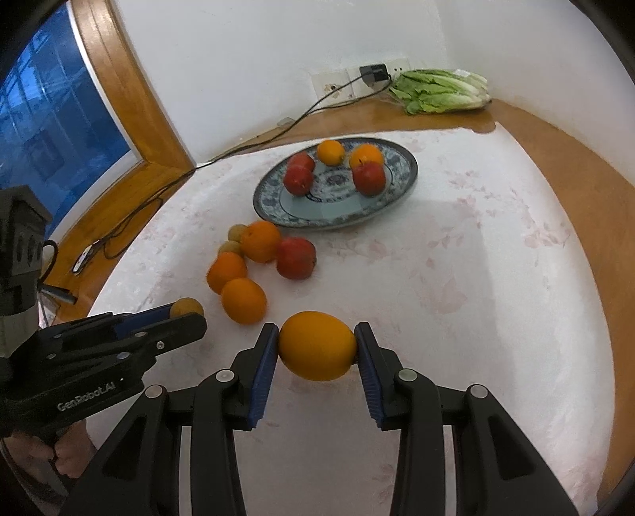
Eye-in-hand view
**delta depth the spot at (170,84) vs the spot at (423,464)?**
30.2 cm

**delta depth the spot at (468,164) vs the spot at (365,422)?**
10.5 cm

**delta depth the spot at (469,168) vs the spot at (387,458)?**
11.8 cm

